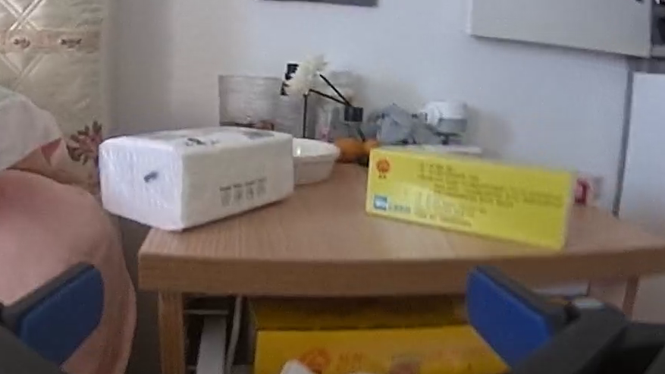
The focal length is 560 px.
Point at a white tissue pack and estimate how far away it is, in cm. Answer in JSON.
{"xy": [171, 179], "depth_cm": 37.2}
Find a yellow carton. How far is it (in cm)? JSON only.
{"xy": [424, 186], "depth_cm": 42.3}
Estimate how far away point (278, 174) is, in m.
0.461
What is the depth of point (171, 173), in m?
0.371
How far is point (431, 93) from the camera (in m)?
0.818
